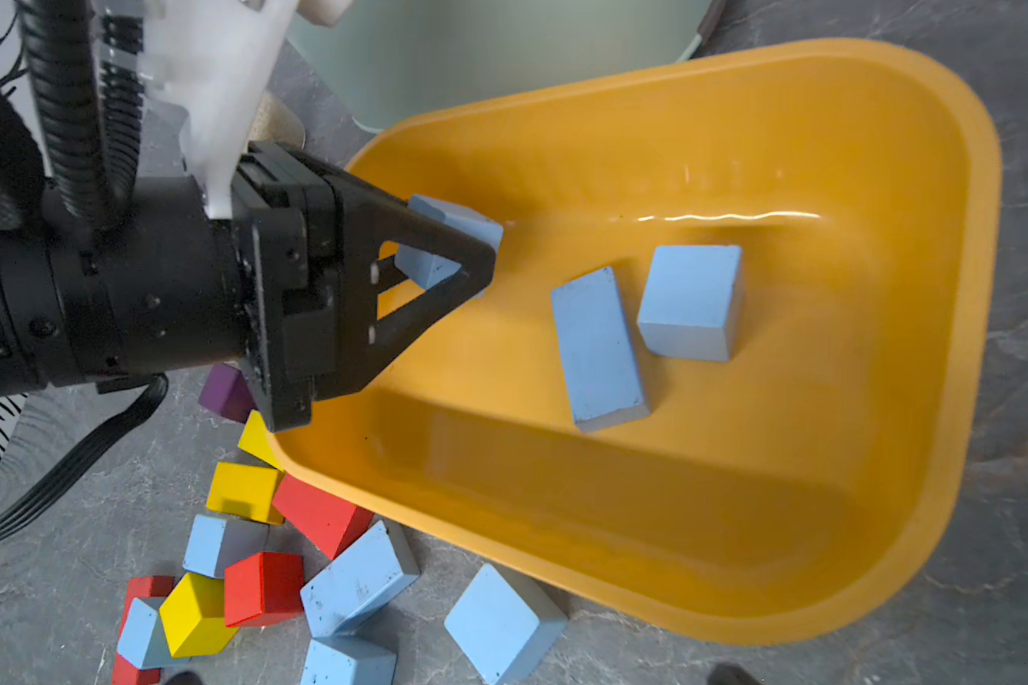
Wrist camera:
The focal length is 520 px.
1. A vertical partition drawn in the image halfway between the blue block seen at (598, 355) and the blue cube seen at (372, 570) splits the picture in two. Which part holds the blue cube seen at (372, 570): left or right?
left
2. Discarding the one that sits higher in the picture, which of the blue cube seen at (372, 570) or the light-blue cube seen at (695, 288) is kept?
the blue cube
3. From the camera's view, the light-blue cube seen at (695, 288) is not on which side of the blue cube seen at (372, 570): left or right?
left
